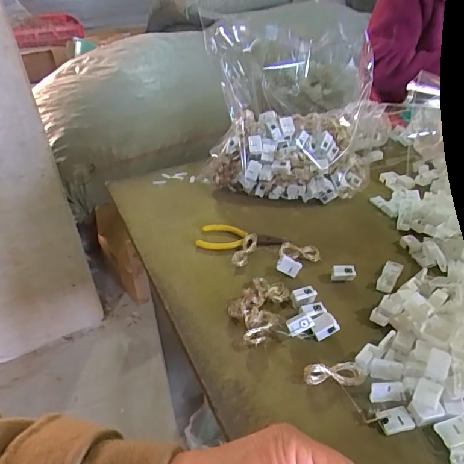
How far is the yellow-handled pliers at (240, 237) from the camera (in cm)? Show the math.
Opposite edges: (195, 241), (285, 241)
Actual size parallel to the image plane ≈ 12.4 cm
Size in pixels = 285 - 195 = 90 px
Focal length ≈ 400 px
Depth = focal length · actual size / size in pixels = 400 · 12.4 / 90 = 55.1 cm
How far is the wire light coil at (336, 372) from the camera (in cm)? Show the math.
Opposite edges: (303, 375), (365, 375)
Actual size parallel to the image plane ≈ 5.7 cm
Size in pixels = 365 - 303 = 62 px
Depth = focal length · actual size / size in pixels = 400 · 5.7 / 62 = 36.8 cm
